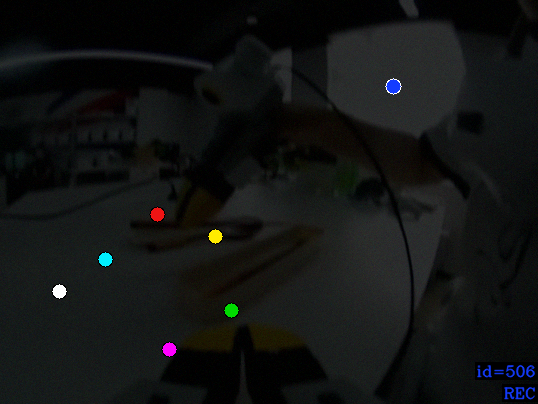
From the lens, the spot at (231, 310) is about 170 mm away.
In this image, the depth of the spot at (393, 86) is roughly 2106 mm.
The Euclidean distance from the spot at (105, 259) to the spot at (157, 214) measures 234 mm.
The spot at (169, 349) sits 119 mm from the camera.
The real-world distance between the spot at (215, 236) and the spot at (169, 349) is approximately 224 mm.
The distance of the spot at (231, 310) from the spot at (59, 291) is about 170 mm.
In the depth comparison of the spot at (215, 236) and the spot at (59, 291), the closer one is the spot at (59, 291).
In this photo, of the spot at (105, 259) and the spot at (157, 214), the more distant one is the spot at (157, 214).
